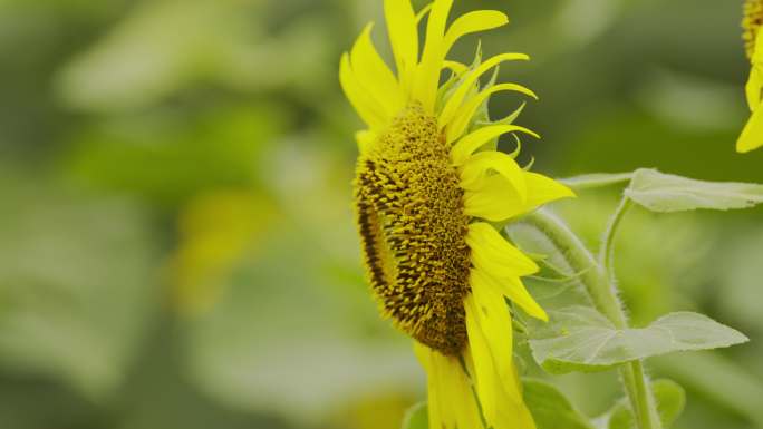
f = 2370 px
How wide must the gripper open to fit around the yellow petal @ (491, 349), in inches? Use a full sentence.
From the image, the width of the yellow petal @ (491, 349) is estimated at 0.8 inches.
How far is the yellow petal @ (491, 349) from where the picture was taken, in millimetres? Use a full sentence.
From the viewpoint of this photo, the yellow petal @ (491, 349) is 1165 millimetres away.
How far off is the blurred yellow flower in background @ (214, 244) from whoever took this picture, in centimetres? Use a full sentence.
From the lens, the blurred yellow flower in background @ (214, 244) is about 288.3 centimetres away.
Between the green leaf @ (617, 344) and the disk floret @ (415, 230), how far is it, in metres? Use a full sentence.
Taking depth into account, the disk floret @ (415, 230) and the green leaf @ (617, 344) are 0.154 metres apart.
